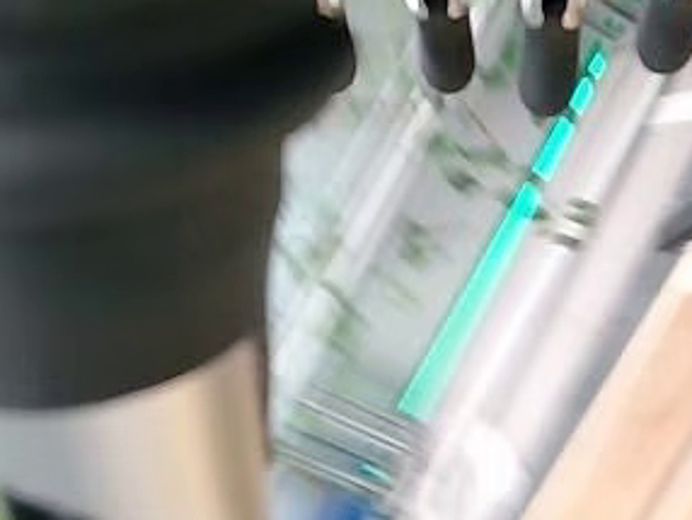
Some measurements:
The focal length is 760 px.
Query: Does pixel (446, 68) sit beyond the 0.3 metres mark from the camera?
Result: No
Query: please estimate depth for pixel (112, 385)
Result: 0.069 metres
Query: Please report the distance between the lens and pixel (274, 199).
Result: 0.067 metres
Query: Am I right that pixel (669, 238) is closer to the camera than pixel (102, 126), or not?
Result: No
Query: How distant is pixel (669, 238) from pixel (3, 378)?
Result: 0.659 metres
